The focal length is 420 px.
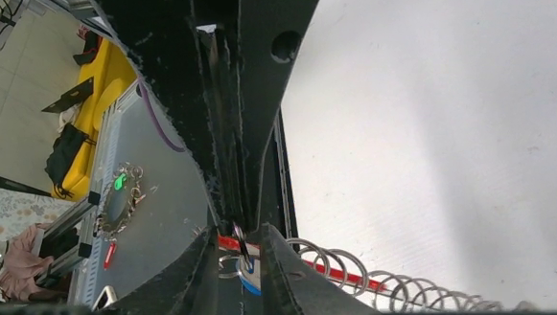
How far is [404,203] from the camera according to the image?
383 mm

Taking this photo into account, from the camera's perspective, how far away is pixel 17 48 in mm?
2812

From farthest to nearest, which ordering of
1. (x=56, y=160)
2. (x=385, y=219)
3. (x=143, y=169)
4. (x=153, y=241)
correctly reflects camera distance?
(x=56, y=160) > (x=143, y=169) > (x=153, y=241) > (x=385, y=219)

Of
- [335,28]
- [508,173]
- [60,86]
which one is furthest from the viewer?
[60,86]

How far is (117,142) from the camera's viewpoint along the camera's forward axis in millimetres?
937

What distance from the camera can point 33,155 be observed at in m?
2.62

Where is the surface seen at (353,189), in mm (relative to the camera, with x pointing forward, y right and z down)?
(428, 75, 33)

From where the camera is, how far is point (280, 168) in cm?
51.2

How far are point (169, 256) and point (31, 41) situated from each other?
299.5 cm

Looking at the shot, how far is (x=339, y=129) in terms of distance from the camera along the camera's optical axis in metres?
0.47

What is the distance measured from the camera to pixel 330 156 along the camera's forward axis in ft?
1.53

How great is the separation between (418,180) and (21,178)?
277.8cm

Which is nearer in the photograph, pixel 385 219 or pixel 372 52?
pixel 385 219

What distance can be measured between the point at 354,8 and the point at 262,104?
1.559 feet

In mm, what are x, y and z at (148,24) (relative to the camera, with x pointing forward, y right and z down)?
(88, -28, -29)

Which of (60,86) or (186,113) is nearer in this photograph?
(186,113)

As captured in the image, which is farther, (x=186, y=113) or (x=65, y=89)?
(x=65, y=89)

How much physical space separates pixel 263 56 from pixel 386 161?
0.33 meters

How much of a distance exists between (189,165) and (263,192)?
0.664 feet

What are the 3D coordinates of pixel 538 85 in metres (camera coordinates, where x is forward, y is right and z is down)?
(0.348, 0.204, -0.056)

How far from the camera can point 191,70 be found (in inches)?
4.02

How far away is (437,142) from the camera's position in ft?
1.27

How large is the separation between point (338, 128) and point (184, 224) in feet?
0.93
